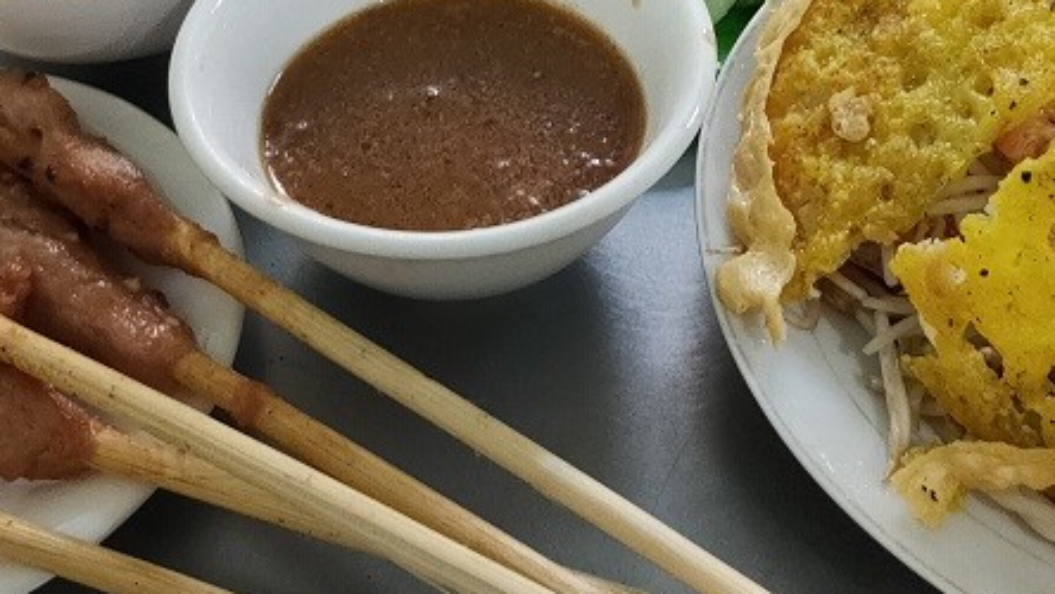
### Quick one: depth of the bamboo skewer stick located at column 462, row 419?
0.389 m.

### is the bowl of peanut sauce located at column 443, row 81 closer than 0.2 m to the camera
No.

### Not the pixel distance, the real one: how far is the bamboo skewer stick located at column 462, row 419 from the bowl of peanut sauce located at column 443, row 81?
0.081 m.

### What distance separates pixel column 730, row 224 from the camera?
0.431 m.

### does the camera sit more than 0.6 m from pixel column 844, row 3
No.

### How much distance separates the camera from pixel column 196, row 89?
0.421 m.

### Distance between pixel column 730, row 224 and pixel column 844, row 3 please
0.058 m.

